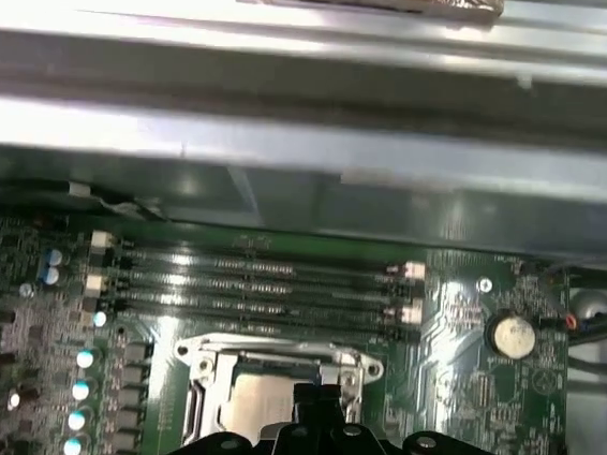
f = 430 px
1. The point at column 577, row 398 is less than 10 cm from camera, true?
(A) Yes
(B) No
(B)
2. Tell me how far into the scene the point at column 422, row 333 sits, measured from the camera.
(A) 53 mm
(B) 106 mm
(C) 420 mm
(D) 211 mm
(D)
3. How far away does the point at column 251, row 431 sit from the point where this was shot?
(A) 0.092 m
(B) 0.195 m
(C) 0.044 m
(B)
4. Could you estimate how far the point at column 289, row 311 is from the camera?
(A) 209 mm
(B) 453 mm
(A)
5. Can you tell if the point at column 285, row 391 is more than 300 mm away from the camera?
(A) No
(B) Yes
(A)
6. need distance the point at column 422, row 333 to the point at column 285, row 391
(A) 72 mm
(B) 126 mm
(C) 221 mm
(A)
